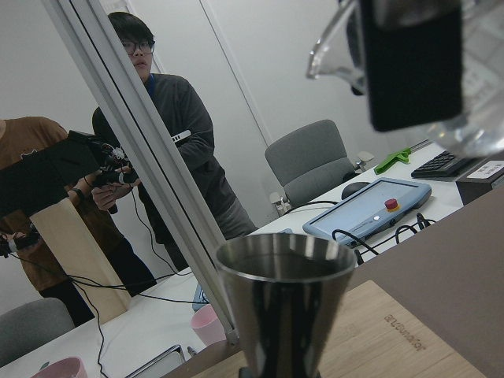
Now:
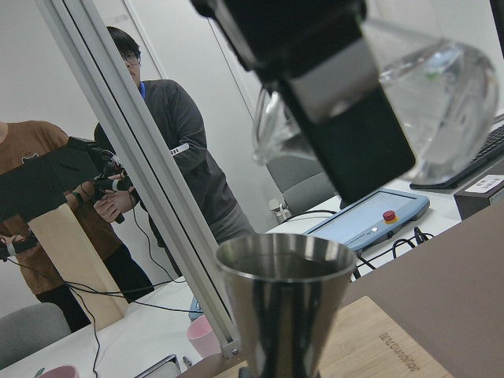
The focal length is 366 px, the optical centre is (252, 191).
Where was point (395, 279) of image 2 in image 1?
[399, 264]
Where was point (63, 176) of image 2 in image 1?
[64, 170]
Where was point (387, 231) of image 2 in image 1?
[390, 220]
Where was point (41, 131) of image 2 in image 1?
[39, 127]
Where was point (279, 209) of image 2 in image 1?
[280, 203]
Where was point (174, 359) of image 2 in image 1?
[178, 349]
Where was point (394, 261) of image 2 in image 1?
[397, 247]
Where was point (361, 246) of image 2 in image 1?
[364, 234]
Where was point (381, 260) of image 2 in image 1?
[384, 246]
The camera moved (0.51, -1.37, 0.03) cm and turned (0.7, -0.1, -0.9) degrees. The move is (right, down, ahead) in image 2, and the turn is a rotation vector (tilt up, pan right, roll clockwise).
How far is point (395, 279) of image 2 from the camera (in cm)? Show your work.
Same point in image 1: (399, 264)
Lens distortion: small
With the camera's turn undone = (399, 264) rotated by (-0.7, 0.1, 0.9) degrees = (399, 271)
Parallax in y = 271 - 279 = -8 px, too small to triangulate
Estimated depth: about 55.5 cm
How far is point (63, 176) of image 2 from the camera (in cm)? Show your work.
Same point in image 1: (64, 170)
Lens distortion: small
With the camera's turn undone = (64, 170) rotated by (-0.7, 0.1, 0.9) degrees = (65, 172)
Parallax in y = 172 - 176 = -4 px, too small to triangulate
Estimated depth: about 104.9 cm
